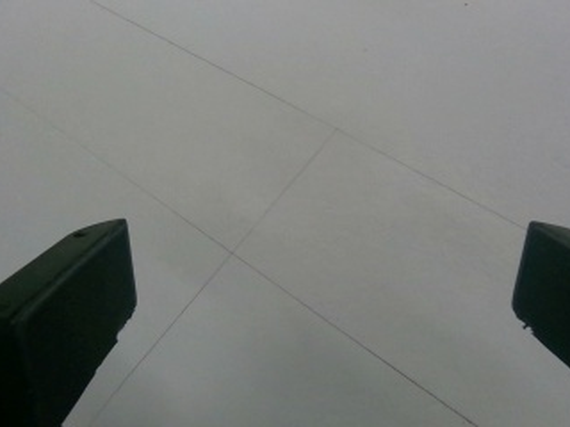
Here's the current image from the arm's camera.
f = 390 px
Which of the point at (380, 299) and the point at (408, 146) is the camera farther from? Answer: point at (408, 146)
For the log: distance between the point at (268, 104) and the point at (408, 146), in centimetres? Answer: 9
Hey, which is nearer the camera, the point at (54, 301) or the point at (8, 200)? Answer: point at (54, 301)
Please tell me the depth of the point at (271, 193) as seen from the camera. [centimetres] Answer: 20
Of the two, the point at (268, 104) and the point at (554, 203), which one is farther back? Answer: point at (268, 104)
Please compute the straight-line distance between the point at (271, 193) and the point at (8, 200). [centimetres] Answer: 14
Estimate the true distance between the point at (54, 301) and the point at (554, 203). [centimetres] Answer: 22
